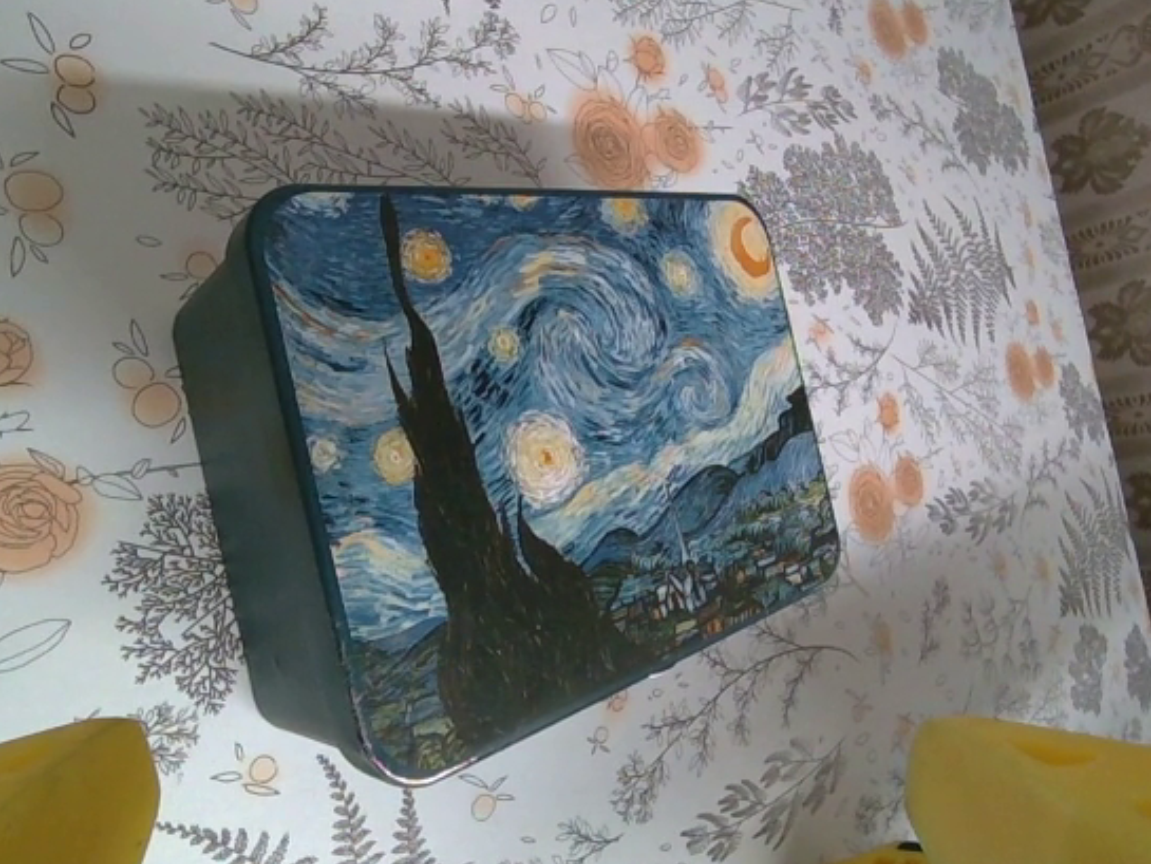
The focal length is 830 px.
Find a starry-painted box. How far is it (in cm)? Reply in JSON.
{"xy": [507, 438], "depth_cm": 19.4}
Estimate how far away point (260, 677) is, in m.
0.21
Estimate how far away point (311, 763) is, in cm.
22.9
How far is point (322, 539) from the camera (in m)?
0.16
